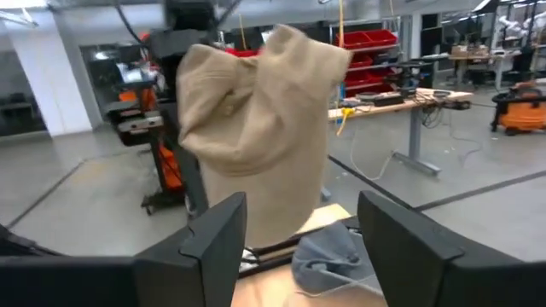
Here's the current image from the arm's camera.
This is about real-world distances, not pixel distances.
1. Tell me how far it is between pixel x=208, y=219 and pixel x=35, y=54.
6.66m.
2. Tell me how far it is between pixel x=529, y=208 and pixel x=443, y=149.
1.31m.
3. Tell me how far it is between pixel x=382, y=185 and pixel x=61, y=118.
5.83m.
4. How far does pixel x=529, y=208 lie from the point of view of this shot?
2.06m.
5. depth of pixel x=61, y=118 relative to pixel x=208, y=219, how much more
5.15m.
